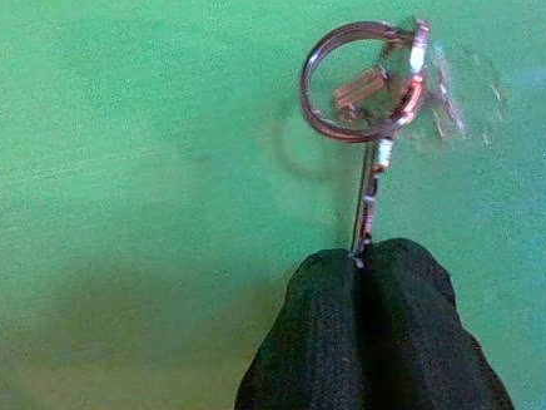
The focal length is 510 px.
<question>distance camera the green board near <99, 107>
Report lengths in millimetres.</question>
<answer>around 112 mm</answer>
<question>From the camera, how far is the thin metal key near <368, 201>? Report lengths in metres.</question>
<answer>around 0.104 m</answer>
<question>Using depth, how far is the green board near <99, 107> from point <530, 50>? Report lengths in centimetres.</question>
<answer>around 9.4 cm</answer>
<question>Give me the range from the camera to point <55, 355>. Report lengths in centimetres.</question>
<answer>around 10.7 cm</answer>
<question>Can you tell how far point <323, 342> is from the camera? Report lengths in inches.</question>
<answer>around 2.6 in</answer>
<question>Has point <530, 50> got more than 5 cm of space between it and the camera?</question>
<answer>yes</answer>
